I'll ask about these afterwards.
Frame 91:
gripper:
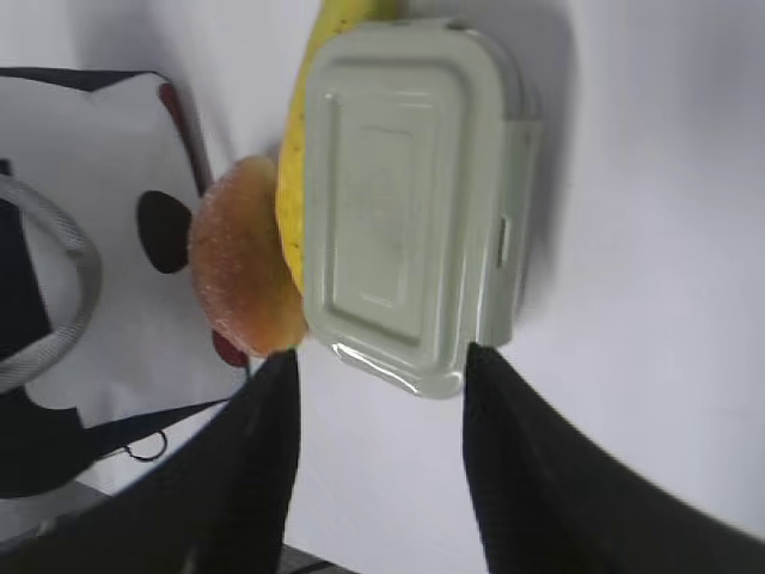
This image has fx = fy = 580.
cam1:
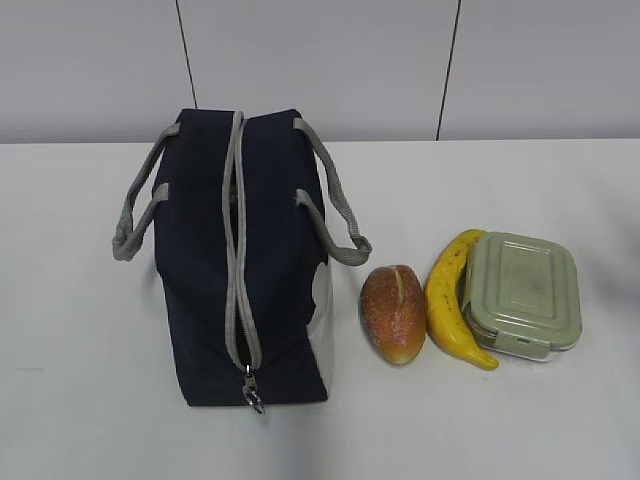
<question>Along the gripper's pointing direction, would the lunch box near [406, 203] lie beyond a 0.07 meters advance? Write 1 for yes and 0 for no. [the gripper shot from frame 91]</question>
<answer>1</answer>
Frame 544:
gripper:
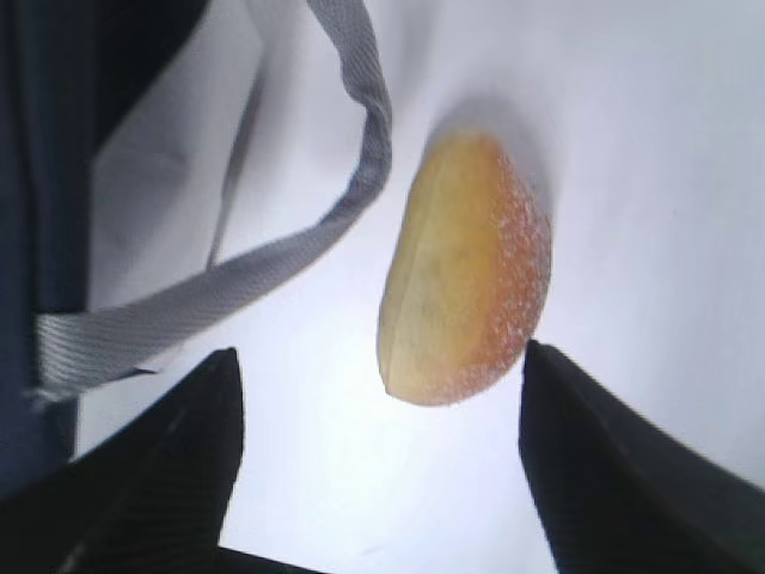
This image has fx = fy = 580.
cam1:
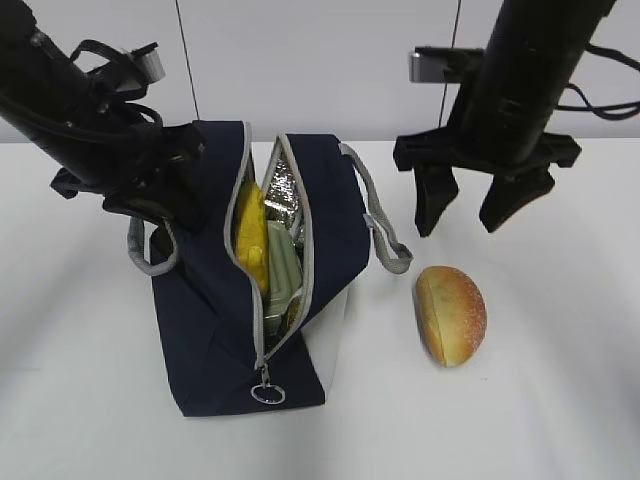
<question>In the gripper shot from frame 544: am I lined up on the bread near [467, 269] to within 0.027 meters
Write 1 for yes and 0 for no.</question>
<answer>0</answer>
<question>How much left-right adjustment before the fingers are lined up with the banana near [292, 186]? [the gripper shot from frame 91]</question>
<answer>For the banana near [292, 186]: 0.042 meters left.</answer>
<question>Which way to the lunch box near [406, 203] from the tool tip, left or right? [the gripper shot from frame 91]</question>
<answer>Right, no doubt.</answer>
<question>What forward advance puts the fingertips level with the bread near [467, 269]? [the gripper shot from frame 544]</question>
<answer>Around 0.093 meters forward.</answer>
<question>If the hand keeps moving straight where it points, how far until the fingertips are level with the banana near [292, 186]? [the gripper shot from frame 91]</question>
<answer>The banana near [292, 186]: 0.197 meters.</answer>
